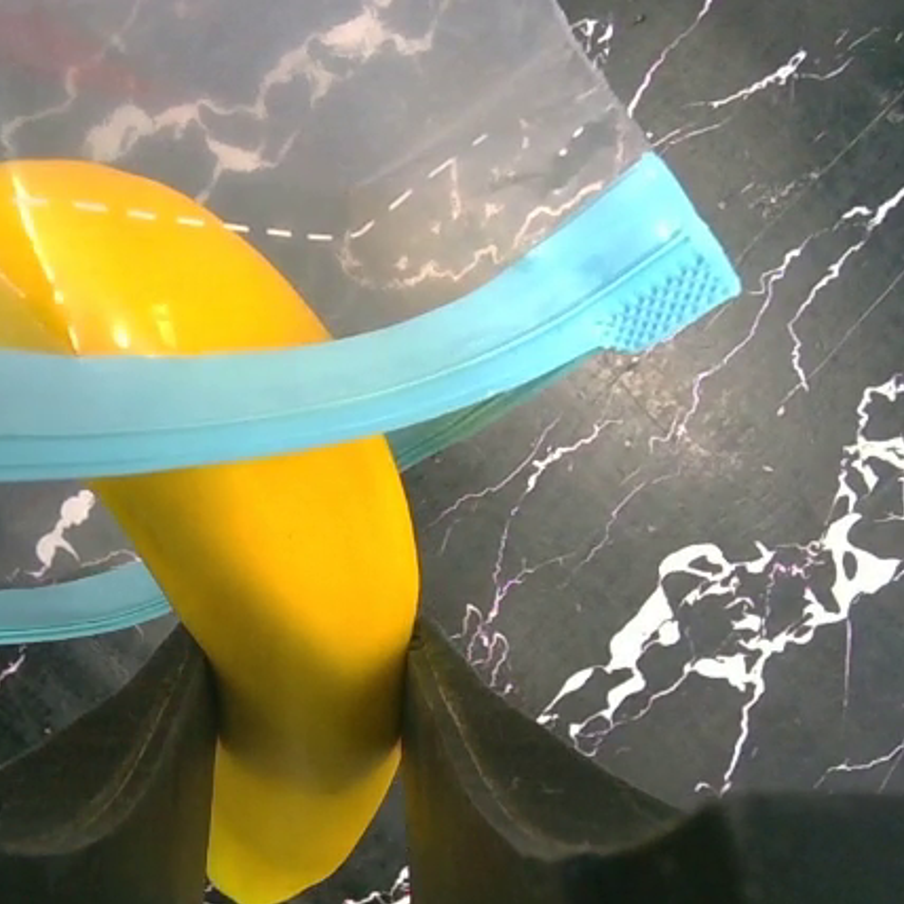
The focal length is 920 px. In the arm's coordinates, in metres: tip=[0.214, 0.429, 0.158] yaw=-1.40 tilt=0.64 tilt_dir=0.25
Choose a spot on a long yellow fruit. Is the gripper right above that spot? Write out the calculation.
Long yellow fruit: at (39, 254)
Where the gripper would land: (311, 633)
Offset right in the picture: about -0.028 m
Offset up in the picture: about 0.058 m
Picture right, in the arm's axes = (cos(yaw), sin(yaw)) = (cos(-1.40), sin(-1.40)) = (0.170, -0.985)
Picture up, in the arm's axes = (-sin(yaw), cos(yaw)) = (0.985, 0.170)
Move = offset right * picture right + offset up * picture up = -0.028 * (0.170, -0.985) + 0.058 * (0.985, 0.170) = (0.052, 0.037) m
New position = tip + move = (0.214, 0.429) + (0.052, 0.037) = (0.266, 0.466) m
Distance to move = sqrt(0.052^2 + 0.037^2) = 0.064 m
Lined up (within 0.02 m)? 0.064 >= 0.02, so no
